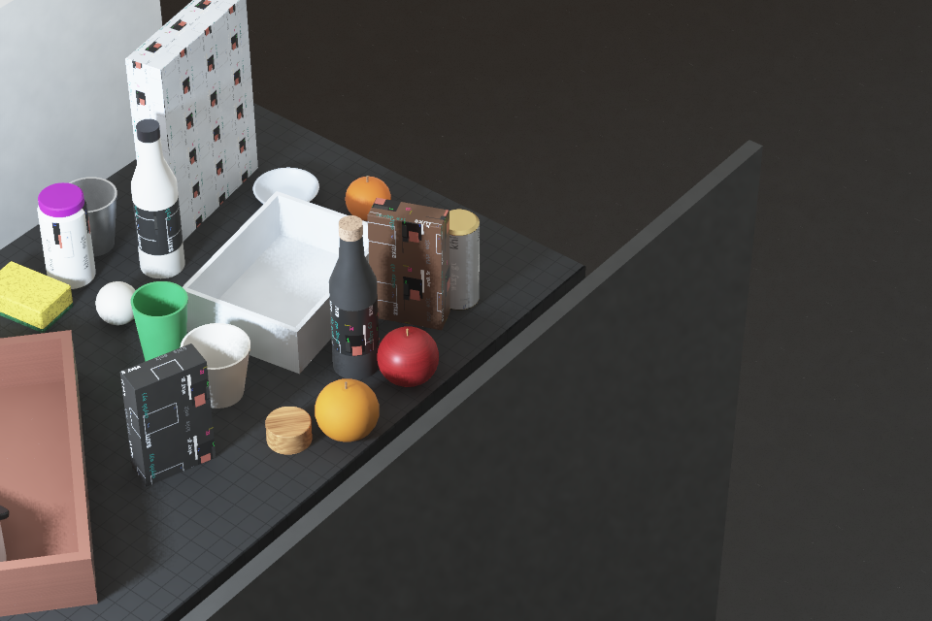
point 362,529 depth value ... 8.2 ft
camera-to-box at 168,414 distance ... 9.4 ft
farthest of point 272,99 and the cup at 222,360 ... Point 272,99
point 490,212 depth estimate ... 15.9 ft
range to point 306,484 ... 9.5 ft
camera-to-bottle at 156,207 distance ... 10.2 ft
point 76,379 depth from viewpoint ... 9.7 ft
est. distance the box at 168,414 to the bottle at 156,207 ... 1.2 ft
